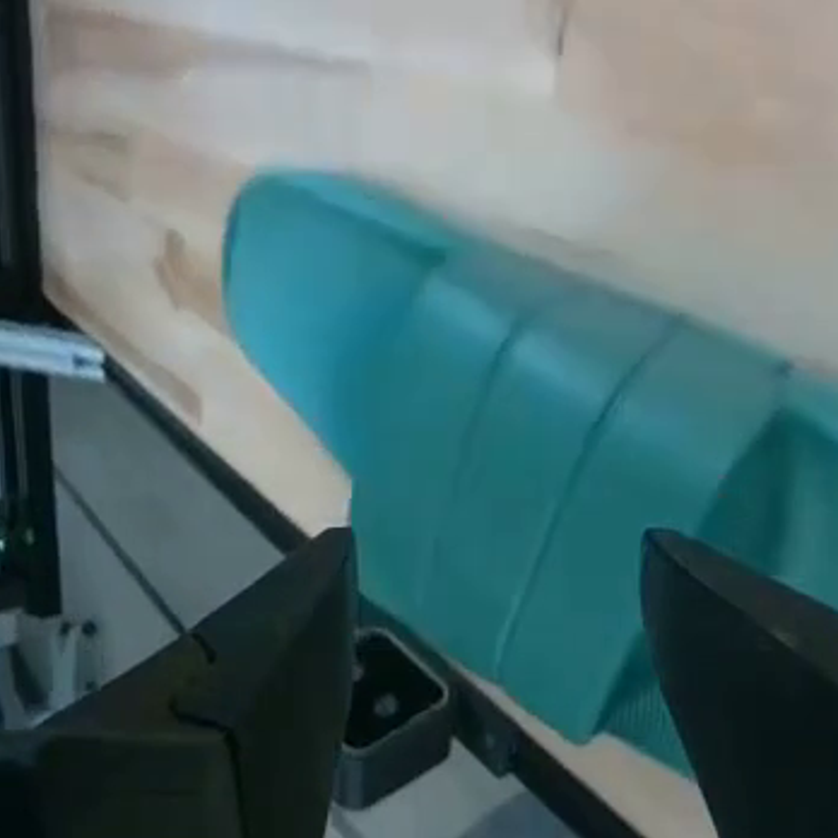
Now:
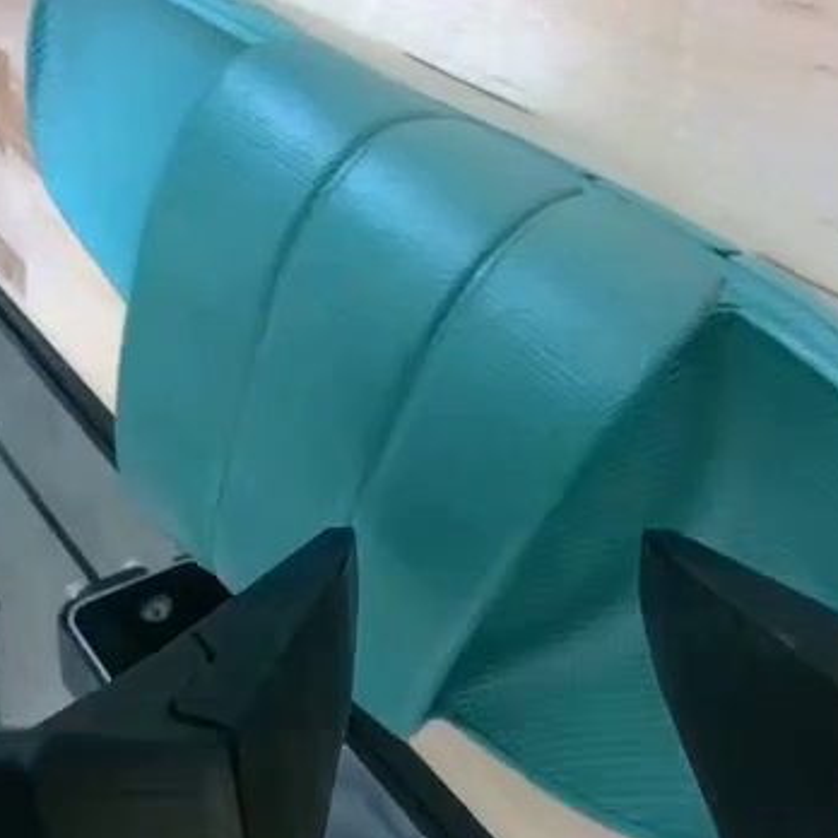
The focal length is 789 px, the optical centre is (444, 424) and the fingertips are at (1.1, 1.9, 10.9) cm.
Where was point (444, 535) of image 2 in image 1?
[602, 583]
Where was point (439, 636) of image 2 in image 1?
[601, 665]
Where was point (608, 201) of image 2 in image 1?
[693, 339]
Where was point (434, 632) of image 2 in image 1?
[597, 661]
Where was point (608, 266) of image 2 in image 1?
[700, 390]
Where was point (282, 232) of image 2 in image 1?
[475, 398]
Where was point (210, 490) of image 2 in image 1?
[423, 567]
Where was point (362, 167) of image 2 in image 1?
[524, 346]
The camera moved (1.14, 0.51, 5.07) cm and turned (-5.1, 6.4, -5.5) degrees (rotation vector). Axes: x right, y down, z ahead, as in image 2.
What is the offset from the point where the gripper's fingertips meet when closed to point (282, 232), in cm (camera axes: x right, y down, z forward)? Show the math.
Match in image 1: (475, 398)
Lens distortion: small
Without the rotation = (475, 398) rotated by (5.1, -6.4, 5.5) degrees = (393, 326)
Parallax in x = 393 - 282 = 111 px
Pixels from centre = 393 - 444 = -51 px
Depth = (focal length * move right - pixels from centre * move ahead) / parallax = (789 * 1.14 - (-51) * 5.07) / 111 = (899.46 - (-258.57)) / 111 = 1158.03 / 111 = 10.4 cm
Right of the camera = (x - centre x) * depth / focal length = (282 - 444) * 10.4 / 789 = -2.1 cm
Down from the camera = (y - centre y) * depth / focal length = (232 - 424) * 10.4 / 789 = -2.5 cm
From the fingertips = (right, down, depth) - fingertips = (-2.1, -2.5, 10.4) - (1.1, 1.9, 10.9) = (-3.2, -4.4, -0.5) cm
Between the fingers? no
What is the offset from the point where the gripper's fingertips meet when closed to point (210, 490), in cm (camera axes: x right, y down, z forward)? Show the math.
Match in image 1: (423, 567)
Lens distortion: small
Without the rotation = (423, 567) rotated by (5.1, -6.4, 5.5) degrees = (325, 490)
Parallax in x = 325 - 210 = 115 px
Pixels from centre = 325 - 444 = -119 px
Depth = (focal length * move right - pixels from centre * move ahead) / parallax = (789 * 1.14 - (-119) * 5.07) / 115 = (899.46 - (-603.33)) / 115 = 1502.79 / 115 = 13.1 cm
Right of the camera = (x - centre x) * depth / focal length = (210 - 444) * 13.1 / 789 = -3.9 cm
Down from the camera = (y - centre y) * depth / focal length = (490 - 424) * 13.1 / 789 = 1.1 cm
From the fingertips = (right, down, depth) - fingertips = (-3.9, 1.1, 13.1) - (1.1, 1.9, 10.9) = (-5.0, -0.8, 2.2) cm
Between the fingers? no
